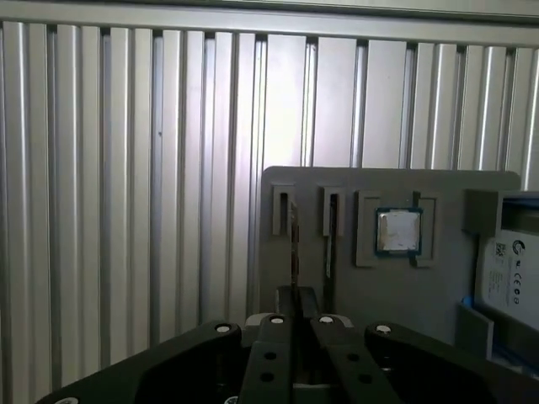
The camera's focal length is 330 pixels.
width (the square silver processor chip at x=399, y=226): 1.3 inches
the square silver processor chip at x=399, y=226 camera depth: 9.7 inches
